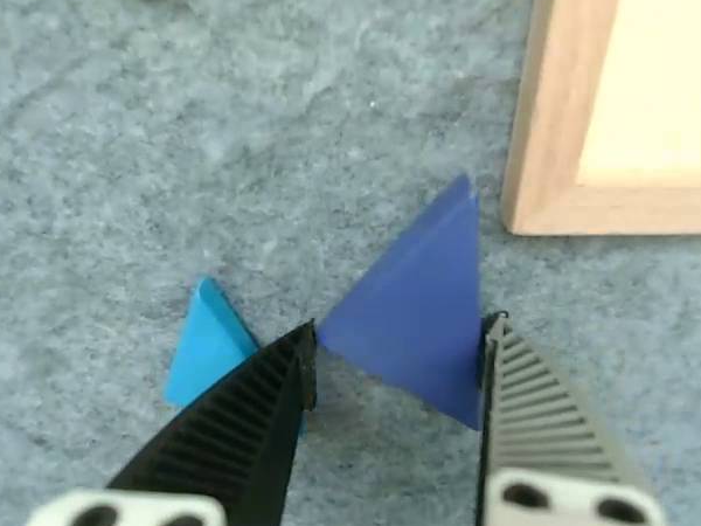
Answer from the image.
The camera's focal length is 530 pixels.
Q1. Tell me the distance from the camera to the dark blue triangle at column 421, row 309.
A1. 0.110 m

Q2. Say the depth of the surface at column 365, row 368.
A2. 0.120 m

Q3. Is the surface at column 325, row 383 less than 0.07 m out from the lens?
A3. no

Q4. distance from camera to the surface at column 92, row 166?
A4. 0.099 m

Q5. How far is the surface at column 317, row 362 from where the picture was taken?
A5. 0.127 m

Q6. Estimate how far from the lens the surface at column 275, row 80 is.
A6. 0.090 m

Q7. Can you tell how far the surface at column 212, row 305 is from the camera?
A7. 0.108 m

